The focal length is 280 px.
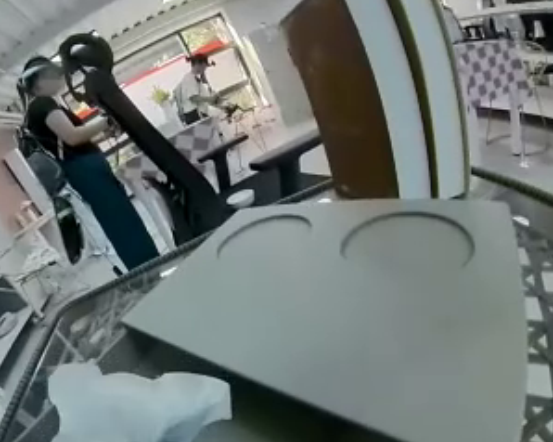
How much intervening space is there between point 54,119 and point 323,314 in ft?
5.219

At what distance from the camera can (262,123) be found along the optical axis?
545.0 centimetres

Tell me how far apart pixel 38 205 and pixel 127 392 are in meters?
4.944

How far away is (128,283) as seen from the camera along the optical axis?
1.187ft

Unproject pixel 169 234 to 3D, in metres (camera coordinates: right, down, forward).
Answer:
(-0.640, 0.066, 1.670)

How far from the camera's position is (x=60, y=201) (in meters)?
1.290

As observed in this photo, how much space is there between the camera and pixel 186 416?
8.3 cm

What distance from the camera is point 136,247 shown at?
4.909ft

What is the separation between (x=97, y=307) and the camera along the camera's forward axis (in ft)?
1.065

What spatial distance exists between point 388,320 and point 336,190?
0.303 metres

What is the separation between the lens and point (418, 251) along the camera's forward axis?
180 mm

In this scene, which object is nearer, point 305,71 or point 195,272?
point 195,272

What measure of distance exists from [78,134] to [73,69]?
659mm

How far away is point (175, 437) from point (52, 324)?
378 mm

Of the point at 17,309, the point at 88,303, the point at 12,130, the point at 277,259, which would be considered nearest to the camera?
the point at 277,259

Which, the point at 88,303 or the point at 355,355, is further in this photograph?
the point at 88,303

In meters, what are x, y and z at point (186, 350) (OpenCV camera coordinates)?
(-0.047, 0.072, 0.141)

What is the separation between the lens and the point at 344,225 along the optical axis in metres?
0.226

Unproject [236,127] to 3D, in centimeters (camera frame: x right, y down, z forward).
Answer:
(-60.0, -158.8, 493.9)

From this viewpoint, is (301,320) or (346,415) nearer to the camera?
(346,415)

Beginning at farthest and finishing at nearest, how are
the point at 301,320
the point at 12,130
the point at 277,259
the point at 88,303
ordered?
the point at 12,130, the point at 88,303, the point at 277,259, the point at 301,320

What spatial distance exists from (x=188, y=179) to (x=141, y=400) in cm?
71.4

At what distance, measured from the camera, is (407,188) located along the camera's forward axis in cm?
29.0
